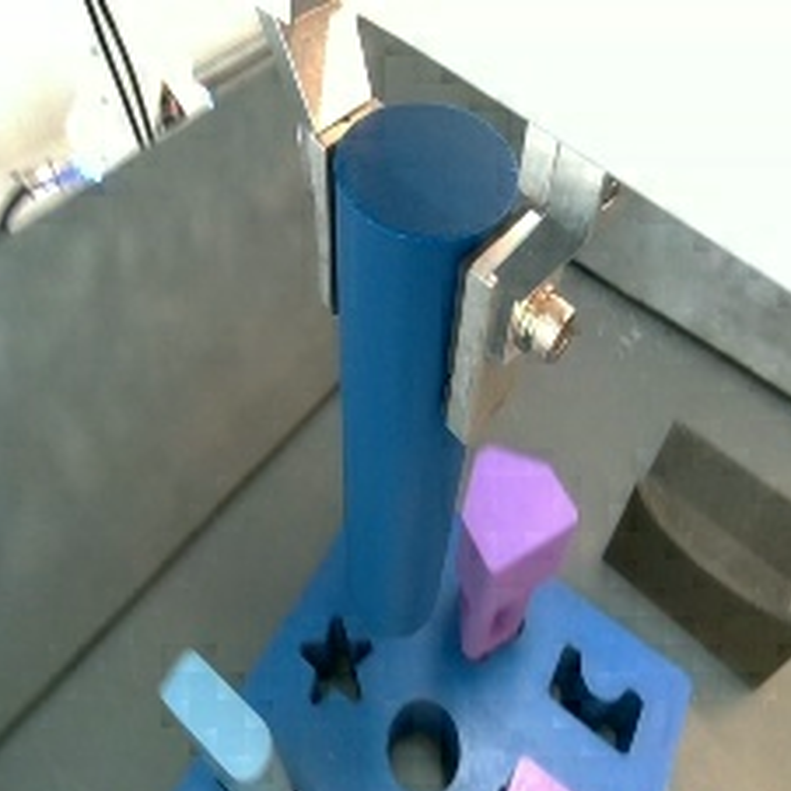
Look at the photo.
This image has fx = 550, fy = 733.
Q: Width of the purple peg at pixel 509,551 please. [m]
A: Something like 0.050 meters.
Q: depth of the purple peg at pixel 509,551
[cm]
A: 26.1 centimeters.
